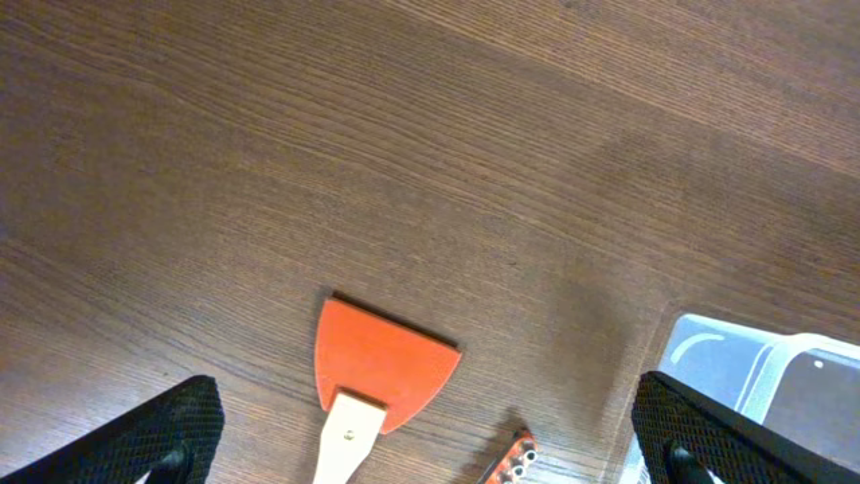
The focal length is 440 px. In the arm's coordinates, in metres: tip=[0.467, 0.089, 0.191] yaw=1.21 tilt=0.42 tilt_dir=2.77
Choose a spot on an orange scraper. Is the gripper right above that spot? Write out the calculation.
Orange scraper: at (386, 367)
Where the gripper would land: (427, 282)
Gap right in the image ≈ -0.028 m
Gap up in the image ≈ -0.057 m
Image right, in the arm's axes = (cos(yaw), sin(yaw)) = (cos(1.21), sin(1.21)) = (0.353, 0.936)
Image up, in the arm's axes = (-sin(yaw), cos(yaw)) = (-0.936, 0.353)
Move = gap right × image right + gap up × image up = -0.028 × (0.353, 0.936) + (-0.057) × (-0.936, 0.353) = (0.043, -0.046) m
Target = tip + move = (0.467, 0.089) + (0.043, -0.046) = (0.510, 0.043) m
Length of the move = √(0.043² + (-0.046)²) = 0.063 m
Lined up (within 0.02 m)? 0.063 ≥ 0.02, so no
